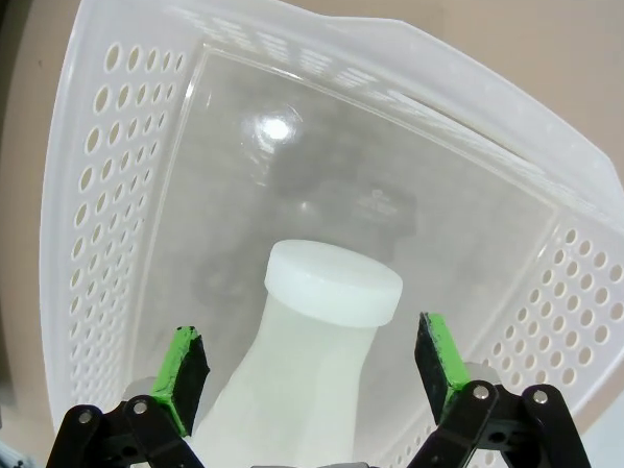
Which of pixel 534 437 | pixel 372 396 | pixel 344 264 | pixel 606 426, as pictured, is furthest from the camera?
pixel 606 426

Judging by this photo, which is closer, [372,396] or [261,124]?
[261,124]

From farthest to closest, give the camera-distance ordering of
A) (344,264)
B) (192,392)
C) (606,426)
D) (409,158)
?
(606,426) → (409,158) → (344,264) → (192,392)

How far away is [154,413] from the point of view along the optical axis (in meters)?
0.085

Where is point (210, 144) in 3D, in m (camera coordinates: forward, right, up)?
(0.152, -0.043, 0.038)

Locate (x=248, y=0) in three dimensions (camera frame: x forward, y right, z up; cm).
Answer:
(6.8, -1.3, 4.9)

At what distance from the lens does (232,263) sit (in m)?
0.174

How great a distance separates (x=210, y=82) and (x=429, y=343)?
13.0 cm

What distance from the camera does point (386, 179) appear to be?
0.521 feet

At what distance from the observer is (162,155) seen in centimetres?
15.1

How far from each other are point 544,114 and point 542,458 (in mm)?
86

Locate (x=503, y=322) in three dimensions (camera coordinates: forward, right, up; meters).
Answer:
(0.184, 0.105, -0.048)

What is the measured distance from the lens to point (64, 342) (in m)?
0.115

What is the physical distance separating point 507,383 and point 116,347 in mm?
208

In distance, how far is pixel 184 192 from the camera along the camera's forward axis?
0.525ft

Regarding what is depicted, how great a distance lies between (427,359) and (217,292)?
10.6 cm

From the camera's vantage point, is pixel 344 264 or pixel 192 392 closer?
pixel 192 392

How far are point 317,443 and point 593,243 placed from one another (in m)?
0.147

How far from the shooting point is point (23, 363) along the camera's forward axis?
0.683 ft

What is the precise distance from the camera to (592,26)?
12.5 centimetres

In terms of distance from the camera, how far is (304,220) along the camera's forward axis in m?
0.166
